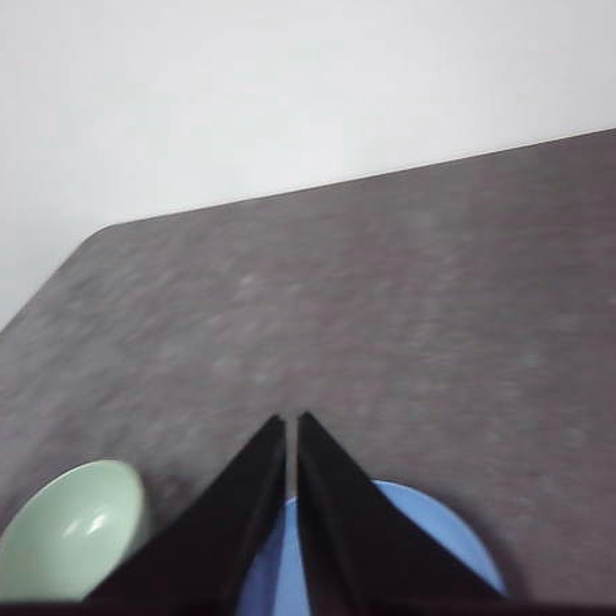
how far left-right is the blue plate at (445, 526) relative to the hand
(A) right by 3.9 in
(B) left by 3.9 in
A
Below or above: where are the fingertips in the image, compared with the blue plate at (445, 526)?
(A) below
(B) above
B
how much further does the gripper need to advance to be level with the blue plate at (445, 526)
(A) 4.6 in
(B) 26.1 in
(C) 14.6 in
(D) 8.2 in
D
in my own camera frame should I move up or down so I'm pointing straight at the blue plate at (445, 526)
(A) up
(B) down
B
